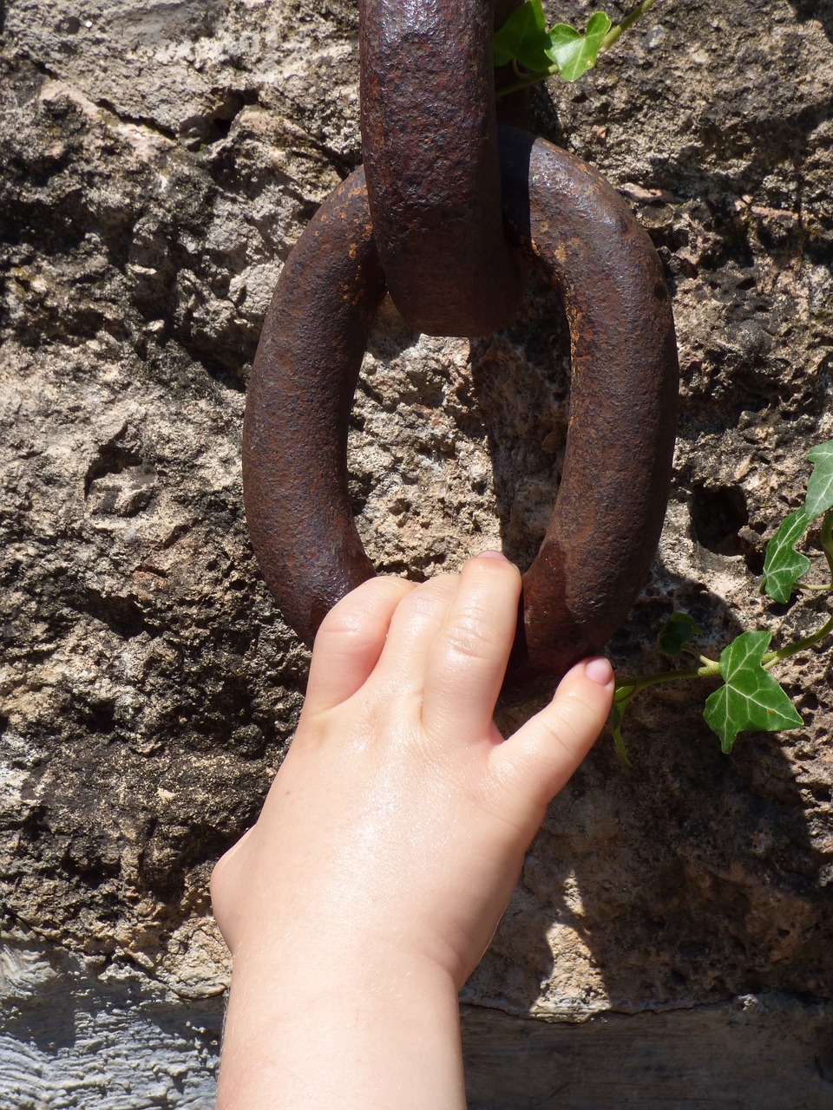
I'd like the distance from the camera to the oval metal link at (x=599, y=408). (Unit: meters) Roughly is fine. Around 0.22 metres
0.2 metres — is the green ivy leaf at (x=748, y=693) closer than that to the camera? No
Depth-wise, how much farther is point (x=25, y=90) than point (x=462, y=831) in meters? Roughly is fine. Around 0.06 metres
